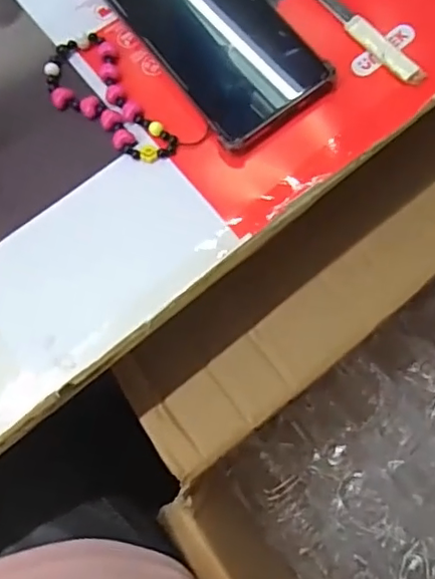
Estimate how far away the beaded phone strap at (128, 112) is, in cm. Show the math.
Opposite edges: (55, 48), (175, 154)
Physical size ~ 9.1 cm
Apparent size = sqrt((175 - 55)**2 + (154 - 48)**2) = 160 px
Focal length ~ 580 px
Depth = focal length * physical size / apparent size = 580 * 9.1 / 160 = 33.0 cm
